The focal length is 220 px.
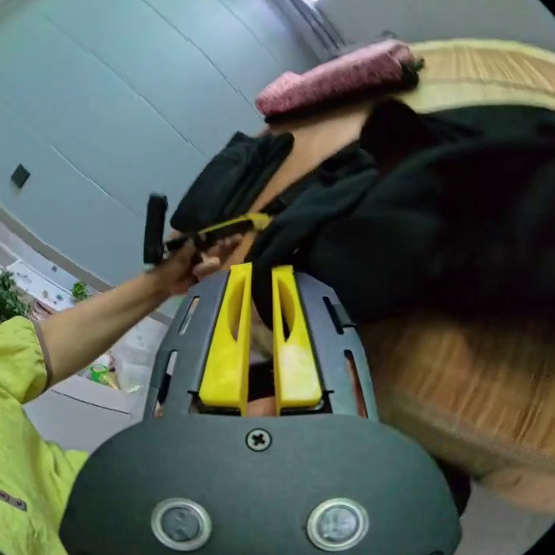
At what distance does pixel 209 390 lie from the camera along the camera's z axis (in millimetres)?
60

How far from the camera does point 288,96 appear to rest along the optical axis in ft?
1.998

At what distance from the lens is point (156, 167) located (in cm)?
106.6

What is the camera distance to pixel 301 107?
61.8 centimetres

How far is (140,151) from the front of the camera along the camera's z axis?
97.7 centimetres

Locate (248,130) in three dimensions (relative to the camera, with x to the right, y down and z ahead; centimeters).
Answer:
(-19.8, -107.1, 136.2)

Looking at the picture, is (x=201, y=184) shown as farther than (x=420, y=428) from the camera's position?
Yes

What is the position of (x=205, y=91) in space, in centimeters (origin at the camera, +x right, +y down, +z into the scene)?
(-46.3, -124.6, 107.4)

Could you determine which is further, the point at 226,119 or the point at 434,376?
the point at 226,119

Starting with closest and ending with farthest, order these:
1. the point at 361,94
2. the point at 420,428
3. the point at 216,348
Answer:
the point at 216,348
the point at 420,428
the point at 361,94

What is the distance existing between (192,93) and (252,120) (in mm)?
485

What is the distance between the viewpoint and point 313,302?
0.304 feet

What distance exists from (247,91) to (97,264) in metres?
1.574

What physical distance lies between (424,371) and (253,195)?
0.469 metres

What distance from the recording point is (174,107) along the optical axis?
39.35 inches

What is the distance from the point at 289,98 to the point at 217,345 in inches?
33.45

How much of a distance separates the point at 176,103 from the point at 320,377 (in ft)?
5.212

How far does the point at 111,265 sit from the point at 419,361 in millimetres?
1428

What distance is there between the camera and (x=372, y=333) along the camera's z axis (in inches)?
7.76

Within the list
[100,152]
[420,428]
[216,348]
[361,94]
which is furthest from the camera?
[100,152]

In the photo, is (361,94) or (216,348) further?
(361,94)

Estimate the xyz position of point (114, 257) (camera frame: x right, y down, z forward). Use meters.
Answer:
(-0.960, -0.119, 1.052)

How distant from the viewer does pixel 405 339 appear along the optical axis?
17.6 centimetres
